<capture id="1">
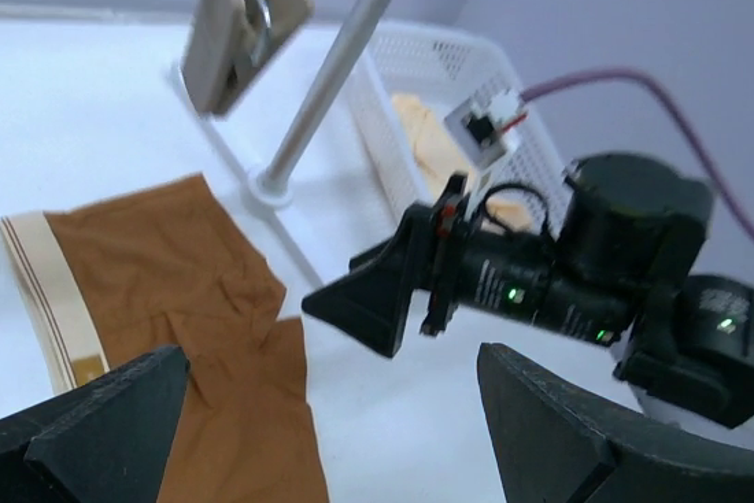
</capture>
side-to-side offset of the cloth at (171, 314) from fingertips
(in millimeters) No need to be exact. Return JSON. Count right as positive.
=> {"right_mm": -166}
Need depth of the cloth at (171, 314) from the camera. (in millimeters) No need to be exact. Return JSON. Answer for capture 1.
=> {"answer_mm": 510}
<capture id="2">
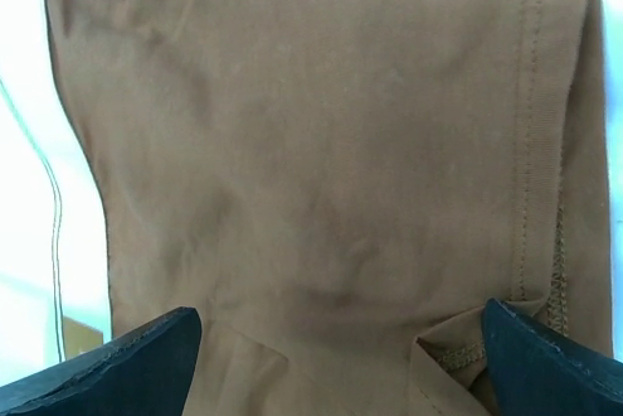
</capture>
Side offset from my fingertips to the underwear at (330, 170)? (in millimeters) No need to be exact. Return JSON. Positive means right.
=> {"right_mm": -3}
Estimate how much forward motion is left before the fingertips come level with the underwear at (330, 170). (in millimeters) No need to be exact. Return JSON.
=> {"answer_mm": 41}
